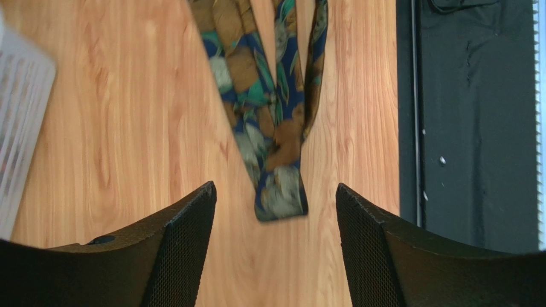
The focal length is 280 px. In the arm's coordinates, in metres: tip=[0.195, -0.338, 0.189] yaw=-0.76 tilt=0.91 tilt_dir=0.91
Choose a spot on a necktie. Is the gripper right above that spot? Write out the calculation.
Necktie: at (270, 109)
Going straight down, the gripper lands at: (291, 178)
Error right in the image ≈ -0.029 m
Error up in the image ≈ 0.077 m
Image right, in the arm's axes = (cos(yaw), sin(yaw)) = (cos(-0.76), sin(-0.76)) = (0.725, -0.689)
Image up, in the arm's axes = (-sin(yaw), cos(yaw)) = (0.689, 0.725)
Move = error right * image right + error up * image up = -0.029 * (0.725, -0.689) + 0.077 * (0.689, 0.725) = (0.032, 0.076) m
Goal = tip + move = (0.195, -0.338) + (0.032, 0.076) = (0.227, -0.262) m
Distance to move = sqrt(0.032^2 + 0.076^2) = 0.082 m
Lined up (within 0.02 m)? 0.082 >= 0.02, so no
